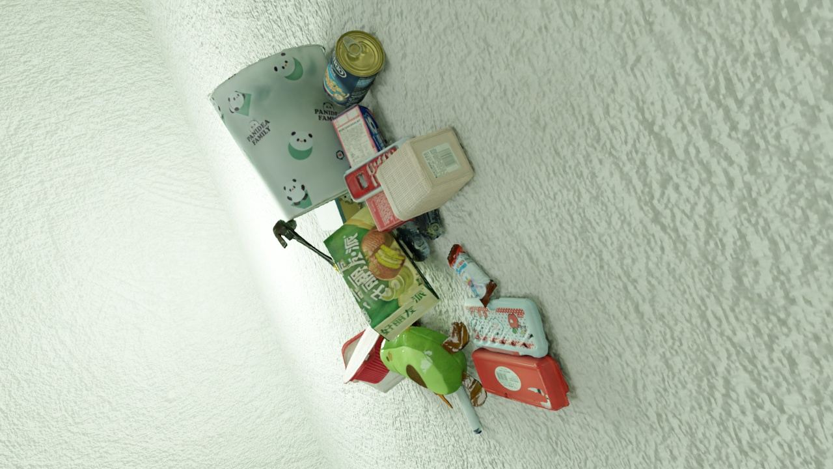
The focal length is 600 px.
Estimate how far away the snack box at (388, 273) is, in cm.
103.7
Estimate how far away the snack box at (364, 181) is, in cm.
98.4
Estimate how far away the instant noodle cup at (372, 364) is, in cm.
136.0
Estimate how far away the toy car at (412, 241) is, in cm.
101.4
